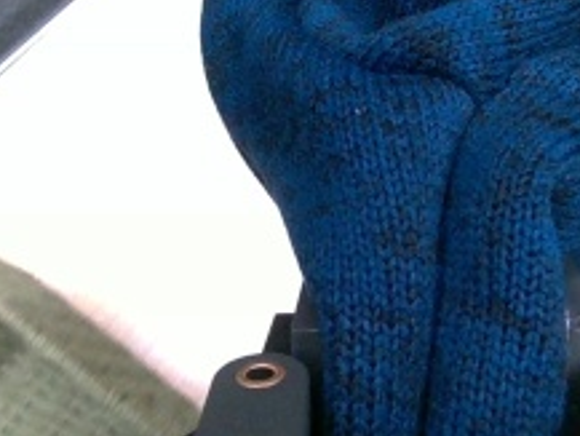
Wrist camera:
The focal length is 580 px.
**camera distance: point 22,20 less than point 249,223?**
no

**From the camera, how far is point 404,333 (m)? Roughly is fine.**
0.07 m

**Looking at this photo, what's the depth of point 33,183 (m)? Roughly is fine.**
0.45 m

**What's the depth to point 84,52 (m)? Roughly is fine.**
0.49 m

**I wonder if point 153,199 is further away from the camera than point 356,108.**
yes

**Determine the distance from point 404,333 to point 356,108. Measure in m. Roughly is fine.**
0.03 m

